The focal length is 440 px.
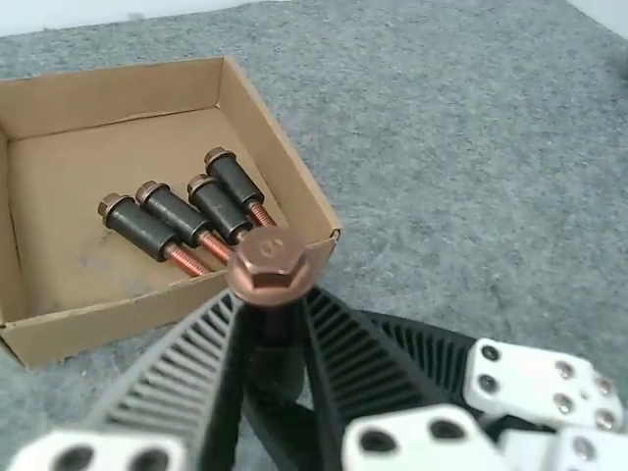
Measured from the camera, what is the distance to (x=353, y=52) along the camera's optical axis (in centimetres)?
42.6

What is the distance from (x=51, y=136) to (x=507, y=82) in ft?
1.295

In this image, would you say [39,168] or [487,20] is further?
[487,20]

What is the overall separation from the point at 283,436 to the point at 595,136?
1.313ft

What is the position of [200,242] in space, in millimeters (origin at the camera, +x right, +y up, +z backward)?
(-66, -3, -264)

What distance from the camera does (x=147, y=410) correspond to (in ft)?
0.257

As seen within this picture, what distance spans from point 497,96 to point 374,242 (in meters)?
0.217

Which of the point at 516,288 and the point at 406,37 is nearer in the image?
the point at 516,288

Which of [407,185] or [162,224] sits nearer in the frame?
[162,224]

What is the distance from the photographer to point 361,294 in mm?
273

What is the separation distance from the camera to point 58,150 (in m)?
0.303

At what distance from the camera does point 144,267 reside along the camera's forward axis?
0.261 metres

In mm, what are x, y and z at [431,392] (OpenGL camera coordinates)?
(22, -29, -83)

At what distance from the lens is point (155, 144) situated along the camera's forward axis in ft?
1.045

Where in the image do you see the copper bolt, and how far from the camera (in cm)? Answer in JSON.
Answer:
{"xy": [270, 263], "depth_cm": 10.9}

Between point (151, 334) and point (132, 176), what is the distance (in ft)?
0.388

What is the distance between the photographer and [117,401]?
80mm

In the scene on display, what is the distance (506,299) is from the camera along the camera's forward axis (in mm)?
287
